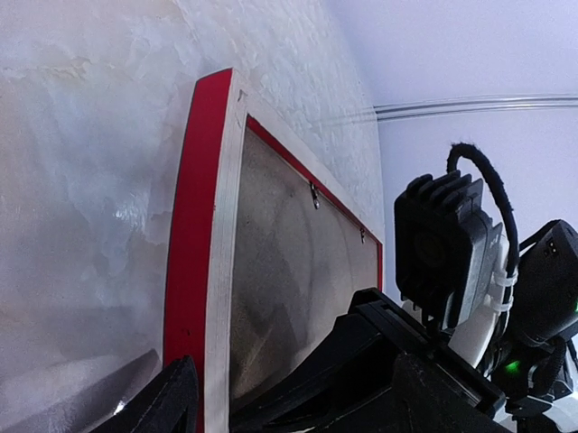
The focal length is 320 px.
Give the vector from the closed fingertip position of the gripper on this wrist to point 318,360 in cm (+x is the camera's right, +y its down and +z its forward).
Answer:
(1.1, 1.0, 3.1)

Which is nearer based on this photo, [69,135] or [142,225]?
[69,135]

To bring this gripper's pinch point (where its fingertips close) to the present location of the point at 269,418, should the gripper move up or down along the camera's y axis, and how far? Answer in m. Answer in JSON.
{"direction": "down", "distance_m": 0.030}

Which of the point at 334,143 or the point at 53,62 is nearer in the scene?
the point at 53,62

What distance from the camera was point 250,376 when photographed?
0.440 ft

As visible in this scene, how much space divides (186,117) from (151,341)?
9.0cm

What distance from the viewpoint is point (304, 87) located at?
26.2 centimetres

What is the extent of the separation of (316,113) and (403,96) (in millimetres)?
509

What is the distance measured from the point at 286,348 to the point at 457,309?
104 millimetres

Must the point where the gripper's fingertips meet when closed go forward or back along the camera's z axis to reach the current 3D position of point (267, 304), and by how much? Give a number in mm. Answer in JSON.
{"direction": "forward", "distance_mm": 65}

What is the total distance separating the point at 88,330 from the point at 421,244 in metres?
0.108

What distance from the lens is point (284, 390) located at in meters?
0.117

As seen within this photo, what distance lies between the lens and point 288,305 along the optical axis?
0.182 m

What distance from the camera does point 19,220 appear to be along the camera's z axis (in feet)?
0.201

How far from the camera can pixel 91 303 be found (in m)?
0.080

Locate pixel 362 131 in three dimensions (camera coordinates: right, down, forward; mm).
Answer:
(120, -142, 507)

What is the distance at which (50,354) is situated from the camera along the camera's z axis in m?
0.065

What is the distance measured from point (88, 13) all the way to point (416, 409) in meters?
0.159

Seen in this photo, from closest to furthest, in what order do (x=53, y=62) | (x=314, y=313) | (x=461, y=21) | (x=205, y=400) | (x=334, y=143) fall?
1. (x=53, y=62)
2. (x=205, y=400)
3. (x=314, y=313)
4. (x=334, y=143)
5. (x=461, y=21)

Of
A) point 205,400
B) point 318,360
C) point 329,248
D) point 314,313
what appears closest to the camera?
point 205,400

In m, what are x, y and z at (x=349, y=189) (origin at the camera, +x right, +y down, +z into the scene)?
(0.074, -0.034, 0.388)

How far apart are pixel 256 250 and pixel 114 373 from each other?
88 mm

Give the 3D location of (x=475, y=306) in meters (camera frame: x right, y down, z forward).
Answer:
(0.070, 0.034, 0.103)

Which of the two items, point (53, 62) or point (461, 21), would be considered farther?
point (461, 21)

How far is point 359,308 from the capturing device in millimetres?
148

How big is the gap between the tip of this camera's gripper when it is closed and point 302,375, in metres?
0.030

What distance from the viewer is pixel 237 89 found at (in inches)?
5.14
